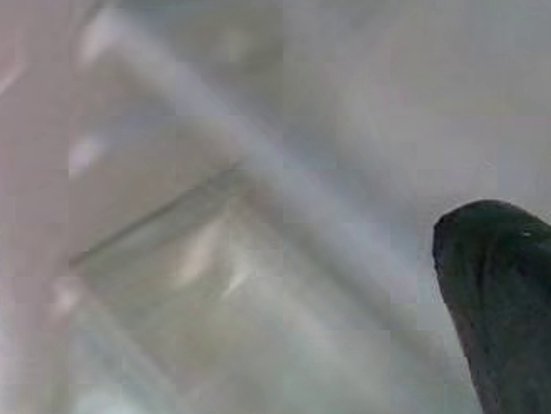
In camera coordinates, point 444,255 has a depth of 103 mm.
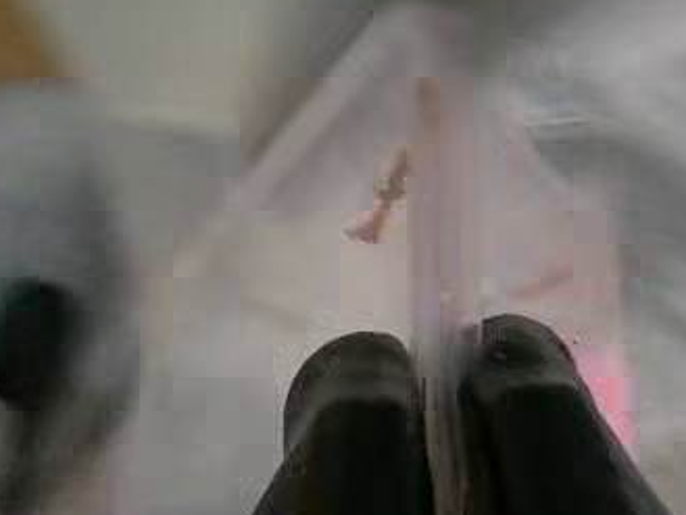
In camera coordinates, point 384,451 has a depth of 69 mm.
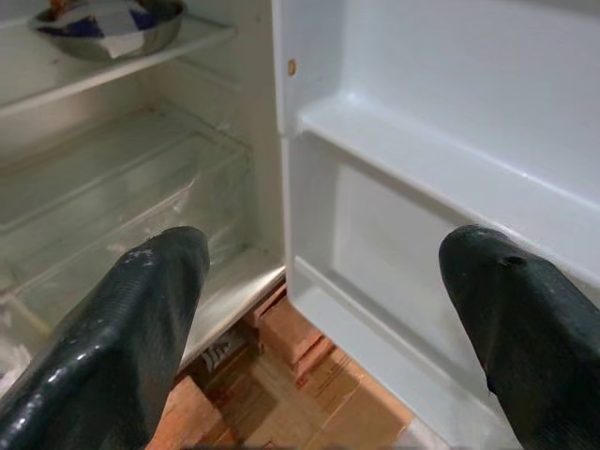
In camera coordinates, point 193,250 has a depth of 92 mm.
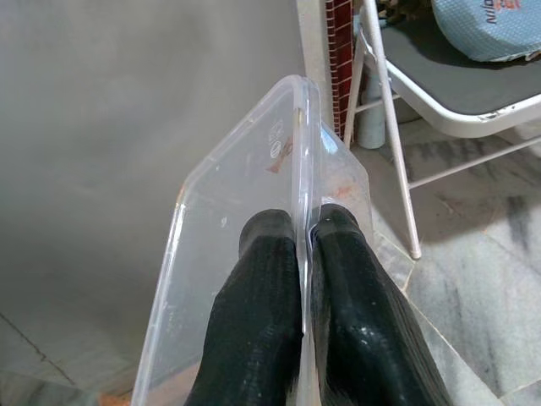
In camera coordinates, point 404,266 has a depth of 830 mm.
